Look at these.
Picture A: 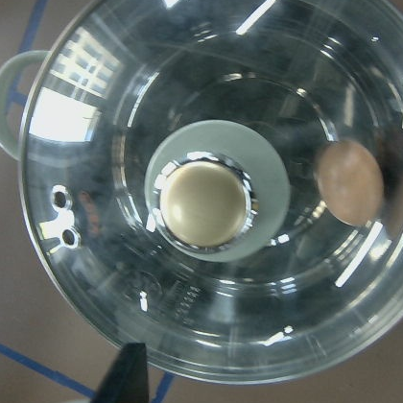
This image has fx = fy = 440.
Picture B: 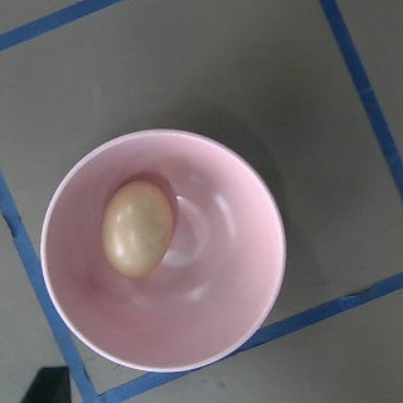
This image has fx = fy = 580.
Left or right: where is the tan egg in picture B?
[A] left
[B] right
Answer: A
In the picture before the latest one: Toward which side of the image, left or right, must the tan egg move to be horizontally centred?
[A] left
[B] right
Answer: A
